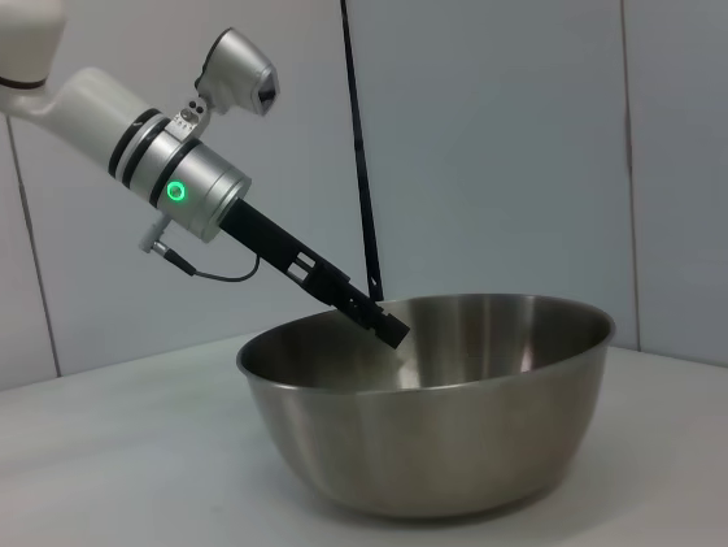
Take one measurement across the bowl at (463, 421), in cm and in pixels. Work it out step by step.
True span ~ 18.9 cm
Edges: (266, 424), (598, 390)
Span in the image = sqrt((598 - 266)**2 + (424 - 390)**2) = 334 px
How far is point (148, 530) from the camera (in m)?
0.482
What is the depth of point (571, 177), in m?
0.731
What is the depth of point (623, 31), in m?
0.643
